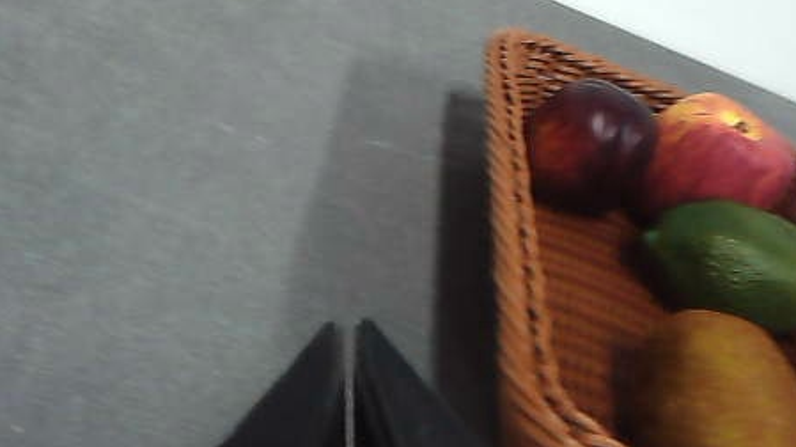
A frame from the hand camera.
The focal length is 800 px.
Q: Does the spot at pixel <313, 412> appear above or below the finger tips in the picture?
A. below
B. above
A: A
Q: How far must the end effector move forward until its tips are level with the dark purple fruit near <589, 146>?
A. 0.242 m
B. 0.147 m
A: A
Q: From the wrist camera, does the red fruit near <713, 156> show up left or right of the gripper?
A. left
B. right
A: B
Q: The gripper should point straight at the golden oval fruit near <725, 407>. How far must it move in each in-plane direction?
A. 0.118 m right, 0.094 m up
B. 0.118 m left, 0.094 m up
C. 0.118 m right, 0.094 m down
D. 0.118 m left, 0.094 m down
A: C
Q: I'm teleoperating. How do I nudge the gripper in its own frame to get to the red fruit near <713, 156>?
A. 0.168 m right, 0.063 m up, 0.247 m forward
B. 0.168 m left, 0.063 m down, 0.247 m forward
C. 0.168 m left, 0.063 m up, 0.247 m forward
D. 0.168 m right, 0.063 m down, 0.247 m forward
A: D
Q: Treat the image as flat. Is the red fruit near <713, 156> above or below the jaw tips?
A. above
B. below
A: A
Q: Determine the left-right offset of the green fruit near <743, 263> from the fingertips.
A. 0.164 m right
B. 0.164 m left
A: A
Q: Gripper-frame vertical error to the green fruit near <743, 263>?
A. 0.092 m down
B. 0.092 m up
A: A
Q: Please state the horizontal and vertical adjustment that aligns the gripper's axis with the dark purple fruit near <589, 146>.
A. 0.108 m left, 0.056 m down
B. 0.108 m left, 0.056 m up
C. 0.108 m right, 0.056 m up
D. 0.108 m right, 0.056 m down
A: D
